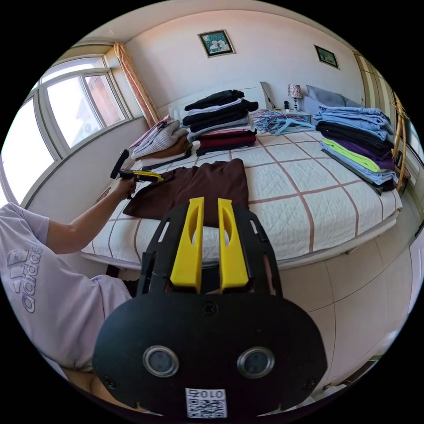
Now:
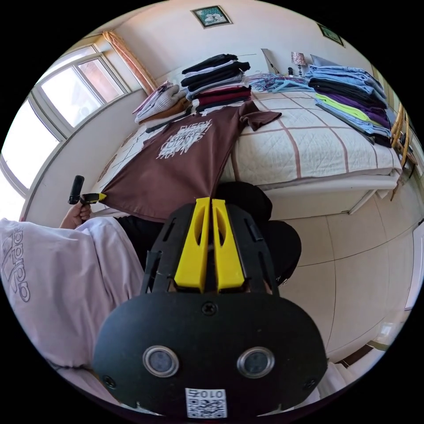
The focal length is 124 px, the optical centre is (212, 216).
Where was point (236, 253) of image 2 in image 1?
moved
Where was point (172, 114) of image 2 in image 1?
[171, 155]
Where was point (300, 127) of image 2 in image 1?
[314, 190]
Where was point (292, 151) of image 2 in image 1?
[307, 226]
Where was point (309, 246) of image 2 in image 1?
[309, 293]
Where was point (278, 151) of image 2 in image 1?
[293, 228]
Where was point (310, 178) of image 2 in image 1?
[321, 250]
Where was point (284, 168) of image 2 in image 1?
[297, 244]
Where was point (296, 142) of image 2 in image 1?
[311, 214]
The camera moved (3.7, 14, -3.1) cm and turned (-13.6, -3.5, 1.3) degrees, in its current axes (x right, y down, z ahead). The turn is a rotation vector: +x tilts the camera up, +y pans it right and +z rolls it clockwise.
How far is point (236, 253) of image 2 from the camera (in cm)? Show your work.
Same point in image 1: it moved, so can't triangulate
Depth ≈ 7.2 cm
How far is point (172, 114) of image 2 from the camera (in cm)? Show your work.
Same point in image 1: (171, 155)
Lens distortion: too large to triangulate
Depth ≈ 61.3 cm
